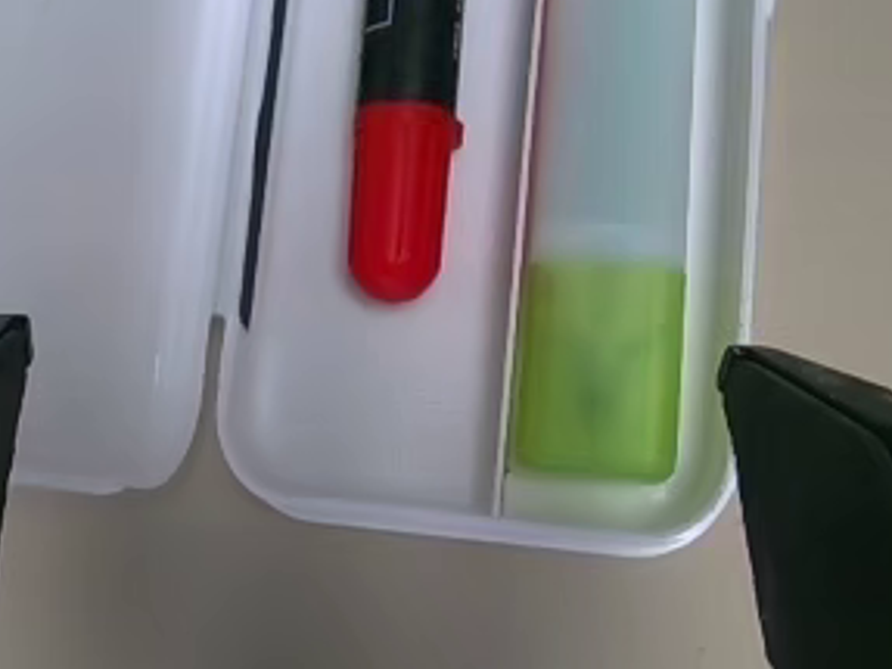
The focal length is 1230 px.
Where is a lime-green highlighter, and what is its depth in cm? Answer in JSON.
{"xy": [598, 356], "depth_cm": 19.9}
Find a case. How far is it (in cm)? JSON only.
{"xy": [60, 98], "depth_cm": 18.9}
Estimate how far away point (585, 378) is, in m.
0.199
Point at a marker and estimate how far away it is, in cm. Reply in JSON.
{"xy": [405, 107], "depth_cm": 21.1}
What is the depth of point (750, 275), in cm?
20.5
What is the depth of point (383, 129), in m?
0.211
